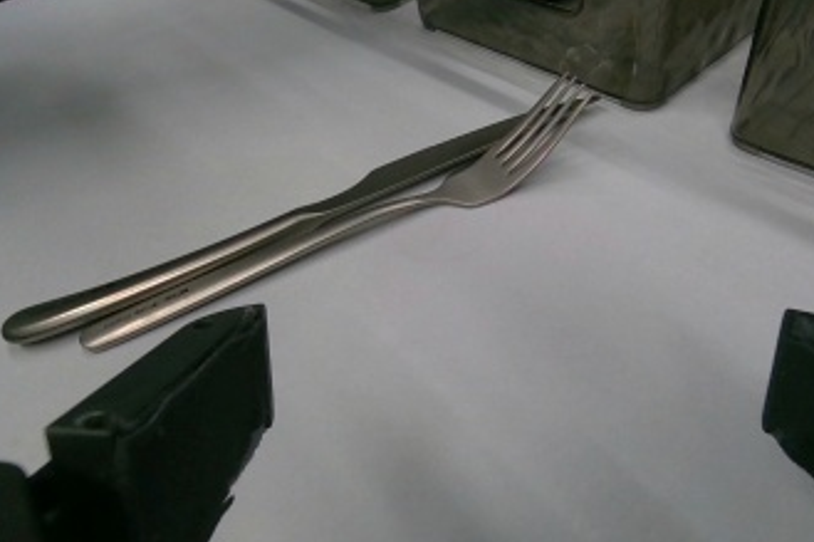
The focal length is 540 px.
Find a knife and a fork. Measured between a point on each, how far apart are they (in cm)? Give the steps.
Knife: pixel (55, 315), depth ≈ 18.2 cm
Fork: pixel (476, 186), depth ≈ 19.8 cm
Offset across the image ≈ 15.1 cm
Depth offset = 19.8 - 18.2 = 1.6 cm
Straight-line distance = √(offset across the image² + depth offset²) = √(15.1² + 1.6²) = 15.2 cm
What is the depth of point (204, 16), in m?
0.350
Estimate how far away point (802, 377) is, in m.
0.074
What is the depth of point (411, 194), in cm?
20.4
